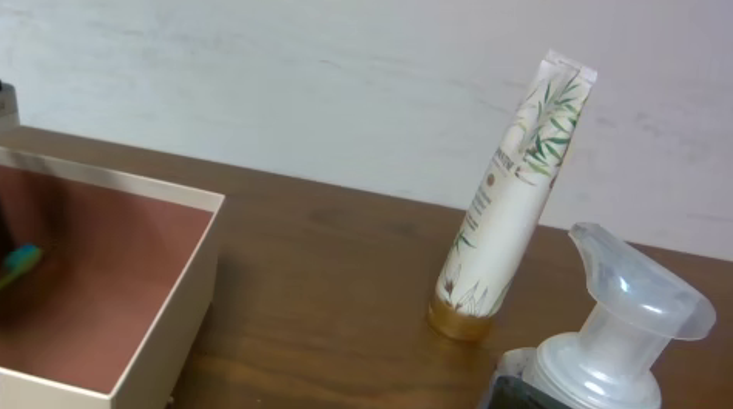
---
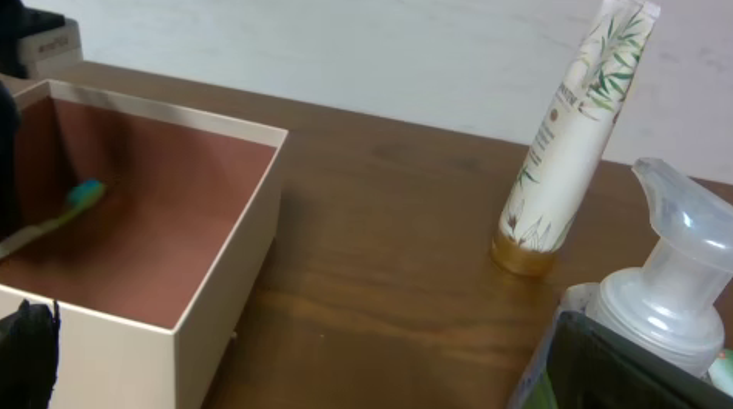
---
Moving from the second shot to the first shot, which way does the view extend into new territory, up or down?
up

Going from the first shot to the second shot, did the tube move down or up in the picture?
up

